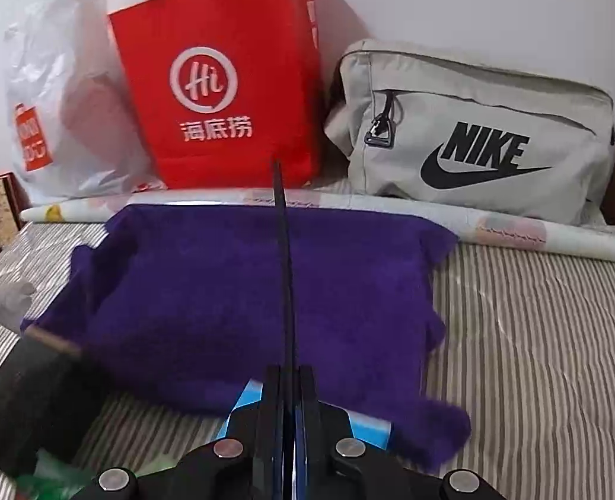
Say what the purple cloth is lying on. The purple cloth is lying on a striped fabric surface.
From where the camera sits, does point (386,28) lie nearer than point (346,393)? No.
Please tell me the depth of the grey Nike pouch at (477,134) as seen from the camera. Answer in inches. 13.1
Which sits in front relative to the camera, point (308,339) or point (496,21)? point (308,339)
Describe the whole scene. A purple cloth is spread over a striped fabric surface, with a long pale printed roll behind it. Along the wall stand a white plastic bag, a red bag with a round "Hi" logo and a light grey Nike bag. Dark gripper parts reach in from the bottom, near a blue and white object, and a dark object sits at the left edge.
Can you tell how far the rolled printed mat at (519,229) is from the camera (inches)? 13.2
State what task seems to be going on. The gripper seems to be working over the spread-out purple cloth, perhaps to handle or fold it, though the exact task isn't clear.
